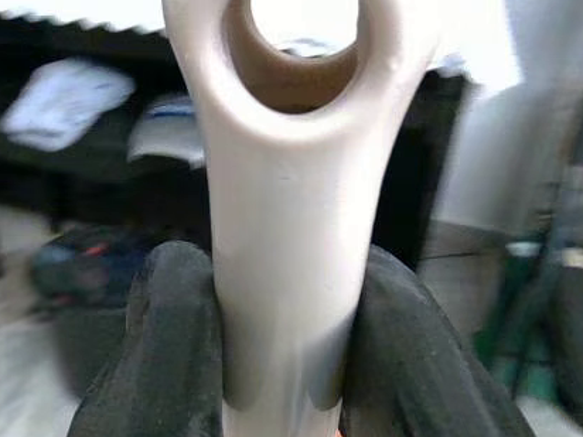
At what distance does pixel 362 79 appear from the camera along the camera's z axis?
0.062 meters

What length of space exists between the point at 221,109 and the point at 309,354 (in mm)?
36

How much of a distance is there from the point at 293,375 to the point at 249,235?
0.024m

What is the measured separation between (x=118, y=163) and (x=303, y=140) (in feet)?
3.237

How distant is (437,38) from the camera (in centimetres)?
6.4

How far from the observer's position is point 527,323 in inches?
33.47

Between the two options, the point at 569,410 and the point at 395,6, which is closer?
the point at 395,6

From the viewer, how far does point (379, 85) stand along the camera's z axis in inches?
2.44

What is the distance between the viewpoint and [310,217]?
6.7cm

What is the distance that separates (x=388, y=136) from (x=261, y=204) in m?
0.016

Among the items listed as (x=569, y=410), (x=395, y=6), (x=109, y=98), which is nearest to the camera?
(x=395, y=6)

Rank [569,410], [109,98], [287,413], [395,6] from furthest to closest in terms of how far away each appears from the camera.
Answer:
[109,98] → [569,410] → [287,413] → [395,6]

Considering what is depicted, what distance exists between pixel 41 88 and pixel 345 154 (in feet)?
3.688

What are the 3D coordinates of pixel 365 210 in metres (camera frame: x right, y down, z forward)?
(0.009, -0.001, 0.071)

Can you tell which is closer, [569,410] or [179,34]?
[179,34]

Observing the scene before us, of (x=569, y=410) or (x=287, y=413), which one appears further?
(x=569, y=410)

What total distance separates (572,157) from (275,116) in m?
0.869

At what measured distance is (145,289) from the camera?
83 mm

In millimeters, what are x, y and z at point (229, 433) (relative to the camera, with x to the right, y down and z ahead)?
(-11, 37, 96)

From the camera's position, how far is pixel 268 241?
7.0cm

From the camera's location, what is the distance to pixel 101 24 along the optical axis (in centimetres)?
98.9

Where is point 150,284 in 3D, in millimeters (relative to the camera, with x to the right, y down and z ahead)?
(-21, 10, 83)

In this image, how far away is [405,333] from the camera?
0.233 ft
